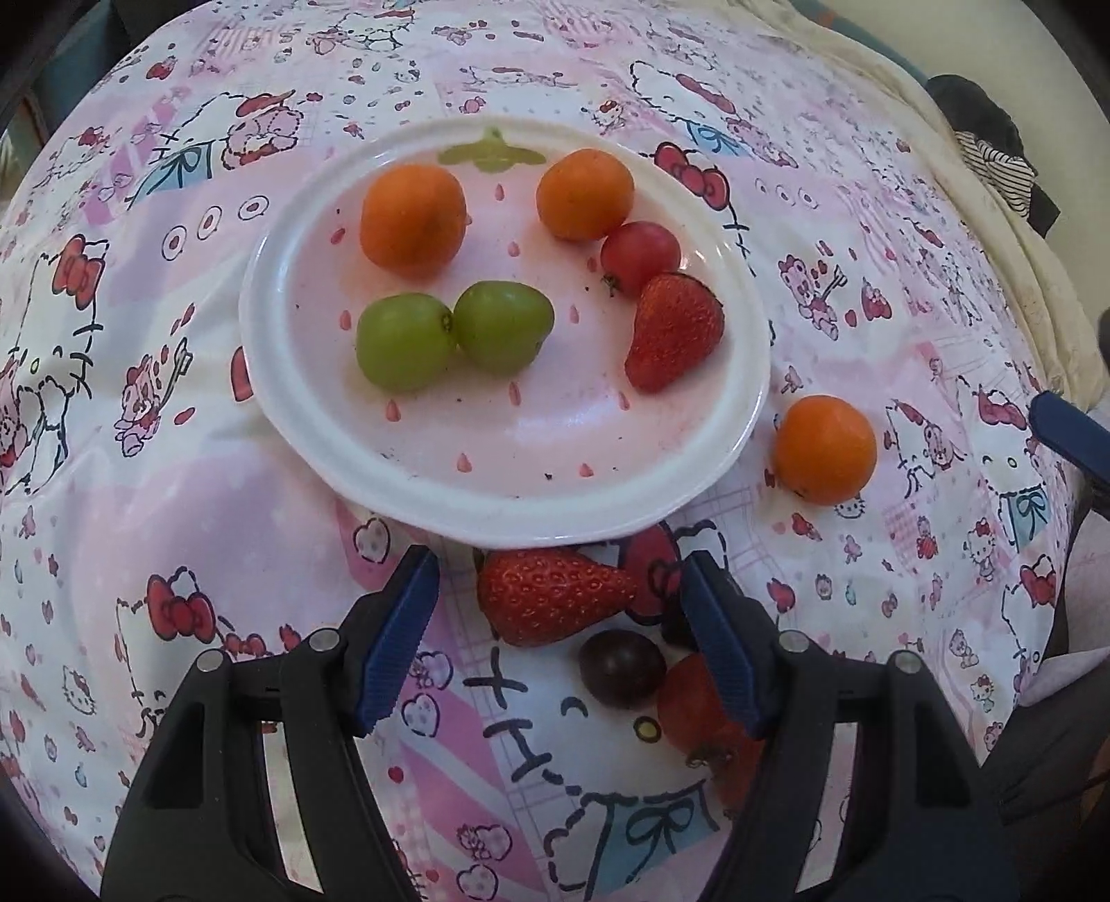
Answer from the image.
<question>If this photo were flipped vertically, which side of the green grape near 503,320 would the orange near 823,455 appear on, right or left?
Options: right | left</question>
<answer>right</answer>
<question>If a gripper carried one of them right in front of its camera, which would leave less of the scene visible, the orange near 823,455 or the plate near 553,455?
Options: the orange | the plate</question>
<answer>the plate</answer>
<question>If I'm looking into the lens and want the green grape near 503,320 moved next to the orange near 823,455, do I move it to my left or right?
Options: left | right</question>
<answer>left</answer>
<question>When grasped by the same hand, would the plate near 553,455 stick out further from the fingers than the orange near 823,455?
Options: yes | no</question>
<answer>yes</answer>
